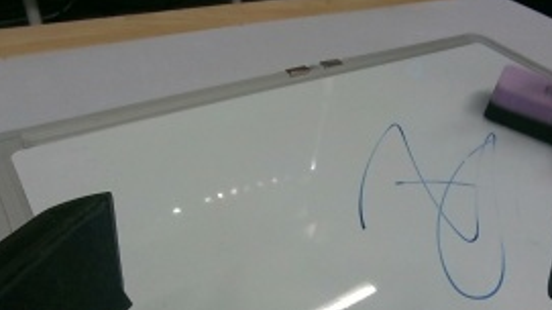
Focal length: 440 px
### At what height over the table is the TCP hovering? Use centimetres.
8.5 centimetres.

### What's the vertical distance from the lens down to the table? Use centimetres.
16.5 centimetres.

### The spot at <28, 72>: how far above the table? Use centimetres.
0.0 centimetres.

